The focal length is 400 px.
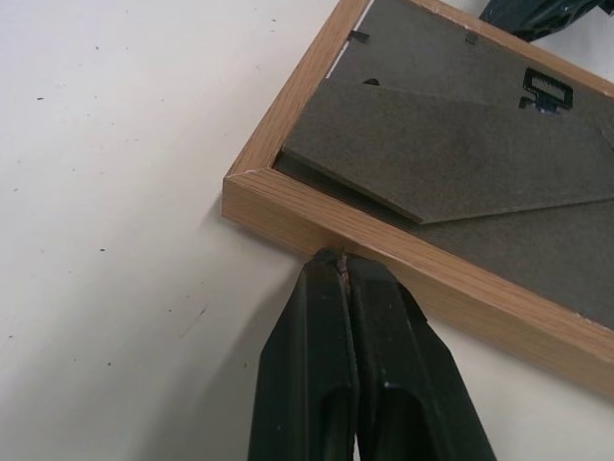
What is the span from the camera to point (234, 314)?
0.358 feet

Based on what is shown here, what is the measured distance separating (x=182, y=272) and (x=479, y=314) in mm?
81

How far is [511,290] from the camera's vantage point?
0.101m

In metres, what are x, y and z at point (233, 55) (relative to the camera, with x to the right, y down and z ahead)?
(-0.030, -0.070, 0.158)

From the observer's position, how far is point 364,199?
105 mm

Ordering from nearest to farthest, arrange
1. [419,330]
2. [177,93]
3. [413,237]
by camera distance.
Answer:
1. [419,330]
2. [413,237]
3. [177,93]

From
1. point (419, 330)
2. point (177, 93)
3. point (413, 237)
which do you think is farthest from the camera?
point (177, 93)

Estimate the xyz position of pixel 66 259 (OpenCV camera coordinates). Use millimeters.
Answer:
(-65, 8, 106)

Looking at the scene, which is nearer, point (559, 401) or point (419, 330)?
point (419, 330)

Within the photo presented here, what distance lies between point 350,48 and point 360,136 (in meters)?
0.044

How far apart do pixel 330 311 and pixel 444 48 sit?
12.3 centimetres

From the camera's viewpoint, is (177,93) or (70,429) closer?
(70,429)

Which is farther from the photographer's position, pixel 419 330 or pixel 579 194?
pixel 579 194

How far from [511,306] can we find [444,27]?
114 millimetres

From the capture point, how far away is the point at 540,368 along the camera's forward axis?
12.2 centimetres

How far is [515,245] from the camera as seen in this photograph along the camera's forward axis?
10.8 centimetres

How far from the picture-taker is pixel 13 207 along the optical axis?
109mm

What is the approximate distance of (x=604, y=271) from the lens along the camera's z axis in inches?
4.42

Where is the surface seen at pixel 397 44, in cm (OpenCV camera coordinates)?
(3.2, -6.7, 14.0)

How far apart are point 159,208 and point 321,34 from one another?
8.0 centimetres

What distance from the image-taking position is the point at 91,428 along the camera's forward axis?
0.091 m

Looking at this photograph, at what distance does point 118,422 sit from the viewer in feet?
0.306

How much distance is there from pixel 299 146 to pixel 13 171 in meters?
0.085
